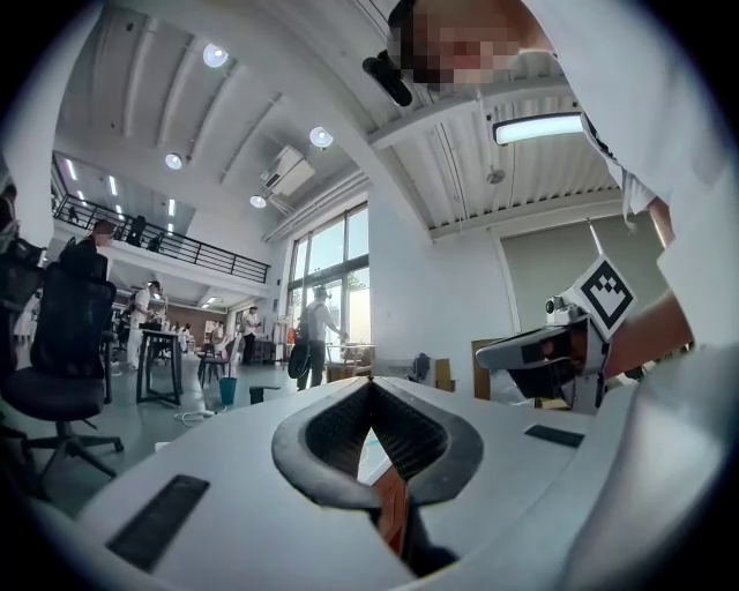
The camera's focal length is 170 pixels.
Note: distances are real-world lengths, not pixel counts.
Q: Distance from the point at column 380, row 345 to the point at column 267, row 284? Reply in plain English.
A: A straight line from the point at column 267, row 284 to the point at column 380, row 345 would be 18.7 ft long.
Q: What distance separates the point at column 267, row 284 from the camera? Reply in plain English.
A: Relative to the camera, the point at column 267, row 284 sits at a depth of 21.8 ft.
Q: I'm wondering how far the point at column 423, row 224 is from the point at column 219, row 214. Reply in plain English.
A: The direct distance between the point at column 219, row 214 and the point at column 423, row 224 works out to 23.6 ft.
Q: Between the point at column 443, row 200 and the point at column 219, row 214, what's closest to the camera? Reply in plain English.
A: Of the two, the point at column 443, row 200 and the point at column 219, row 214, the one nearest the camera is the point at column 443, row 200.
